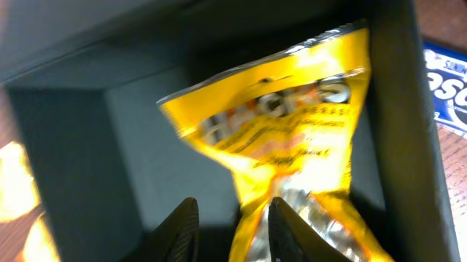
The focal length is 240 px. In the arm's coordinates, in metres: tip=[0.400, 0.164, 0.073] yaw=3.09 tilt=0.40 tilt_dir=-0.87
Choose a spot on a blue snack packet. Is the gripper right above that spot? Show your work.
Blue snack packet: pixel (446, 62)
Going straight down, the gripper lands at: (254, 177)
Offset right in the image ≈ 0.098 m
Offset up in the image ≈ 0.065 m
Image right, in the arm's axes = (cos(yaw), sin(yaw)) = (cos(3.09), sin(3.09)) = (-0.999, 0.052)
Image up, in the arm's axes = (-sin(yaw), cos(yaw)) = (-0.052, -0.999)
Move = offset right × image right + offset up × image up = 0.098 × (-0.999, 0.052) + 0.065 × (-0.052, -0.999) = (-0.101, -0.060) m
New position = tip + move = (0.400, 0.164) + (-0.101, -0.060) = (0.299, 0.104) m
Length of the move = √((-0.101)² + (-0.060)²) = 0.117 m
Lined up (within 0.02 m)? 0.117 ≥ 0.02, so no
